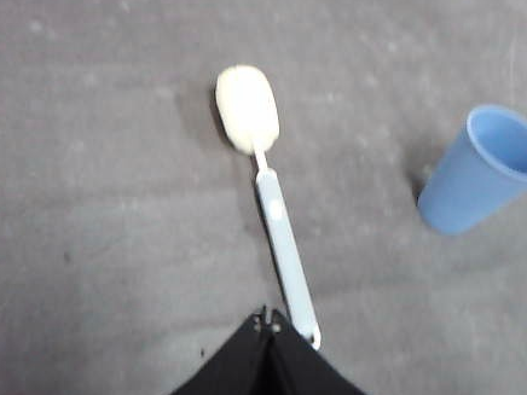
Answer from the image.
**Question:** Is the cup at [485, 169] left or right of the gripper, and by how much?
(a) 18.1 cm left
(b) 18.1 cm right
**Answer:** b

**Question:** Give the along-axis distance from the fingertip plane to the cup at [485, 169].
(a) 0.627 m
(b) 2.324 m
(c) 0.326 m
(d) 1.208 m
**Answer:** c

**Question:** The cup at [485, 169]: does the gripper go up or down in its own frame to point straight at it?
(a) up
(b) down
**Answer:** b

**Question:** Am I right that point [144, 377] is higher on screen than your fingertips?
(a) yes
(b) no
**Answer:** b

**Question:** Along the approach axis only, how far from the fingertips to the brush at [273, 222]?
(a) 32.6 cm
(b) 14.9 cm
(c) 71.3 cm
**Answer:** a

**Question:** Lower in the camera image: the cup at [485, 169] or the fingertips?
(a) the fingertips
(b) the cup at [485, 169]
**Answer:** a

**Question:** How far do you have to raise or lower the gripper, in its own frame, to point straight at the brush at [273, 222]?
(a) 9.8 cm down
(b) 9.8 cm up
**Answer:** a

